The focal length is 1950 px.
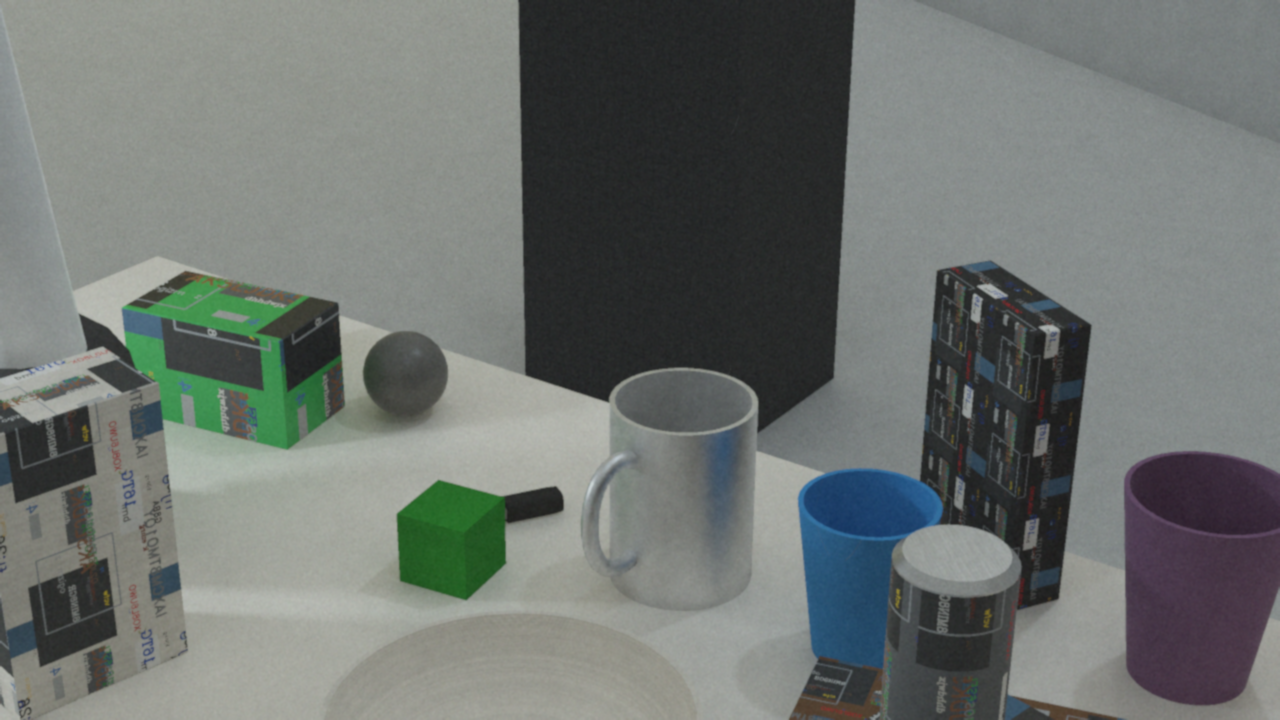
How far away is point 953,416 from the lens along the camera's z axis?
1107 mm

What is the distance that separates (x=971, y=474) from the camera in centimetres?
110.0

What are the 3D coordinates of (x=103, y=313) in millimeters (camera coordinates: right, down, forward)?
(-398, -35, 1449)

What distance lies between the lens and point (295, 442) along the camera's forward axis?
126.5 cm

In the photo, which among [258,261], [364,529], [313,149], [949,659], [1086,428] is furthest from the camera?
[313,149]

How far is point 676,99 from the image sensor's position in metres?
2.724

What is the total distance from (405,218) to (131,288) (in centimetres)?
228.0

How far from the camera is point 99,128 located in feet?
13.843

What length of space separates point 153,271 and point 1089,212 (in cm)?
262.9

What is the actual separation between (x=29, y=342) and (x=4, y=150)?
0.108m

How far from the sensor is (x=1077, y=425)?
105.7cm

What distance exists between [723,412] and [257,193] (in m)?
2.894

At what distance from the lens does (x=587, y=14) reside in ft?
9.058

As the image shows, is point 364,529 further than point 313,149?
No

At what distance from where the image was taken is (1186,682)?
1.009 metres

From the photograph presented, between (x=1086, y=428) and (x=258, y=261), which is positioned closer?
(x=1086, y=428)

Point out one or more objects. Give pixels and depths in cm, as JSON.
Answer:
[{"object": "ball", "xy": [405, 373], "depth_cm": 127.0}, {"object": "cup", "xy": [1198, 575], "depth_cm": 97.3}]

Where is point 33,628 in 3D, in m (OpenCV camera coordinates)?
(-0.304, 0.135, 0.979)
